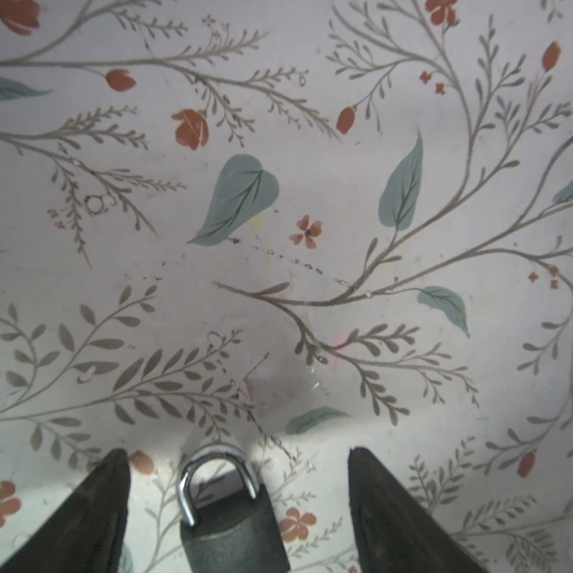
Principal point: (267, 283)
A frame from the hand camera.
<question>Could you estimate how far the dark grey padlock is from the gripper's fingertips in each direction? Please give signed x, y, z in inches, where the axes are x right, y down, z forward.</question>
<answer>(-0.1, 1.1, 0.5)</answer>
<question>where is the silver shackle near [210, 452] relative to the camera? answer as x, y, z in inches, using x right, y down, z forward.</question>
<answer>(-0.4, 2.2, 4.5)</answer>
